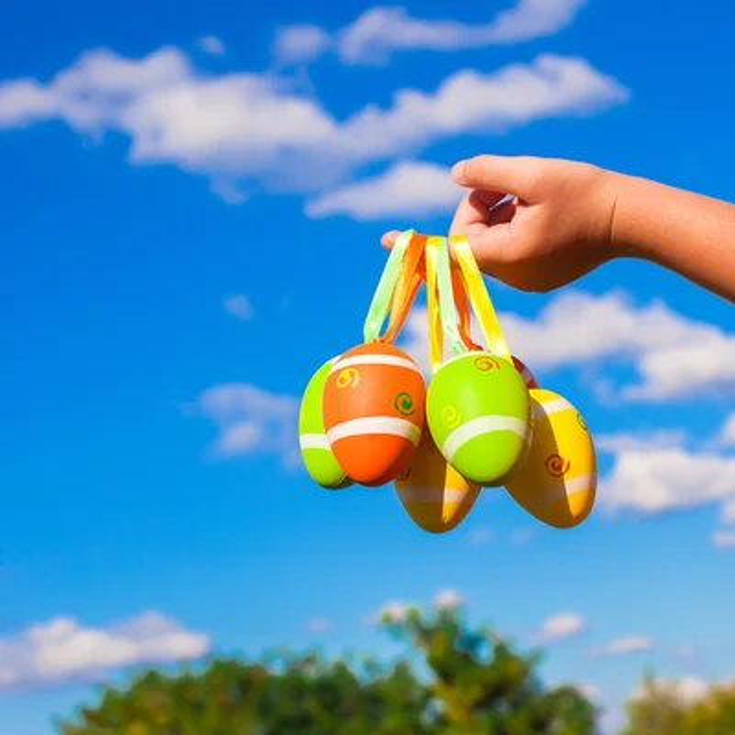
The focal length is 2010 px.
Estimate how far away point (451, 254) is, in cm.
93.5
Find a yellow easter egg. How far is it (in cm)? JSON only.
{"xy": [555, 463], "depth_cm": 94.2}
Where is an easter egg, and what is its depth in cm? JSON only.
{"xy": [373, 412], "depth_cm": 91.1}
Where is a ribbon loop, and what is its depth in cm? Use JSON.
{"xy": [480, 296], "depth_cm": 93.0}
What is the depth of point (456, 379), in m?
0.91
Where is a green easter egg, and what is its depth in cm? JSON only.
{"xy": [480, 416], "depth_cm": 89.2}
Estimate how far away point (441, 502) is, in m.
0.95
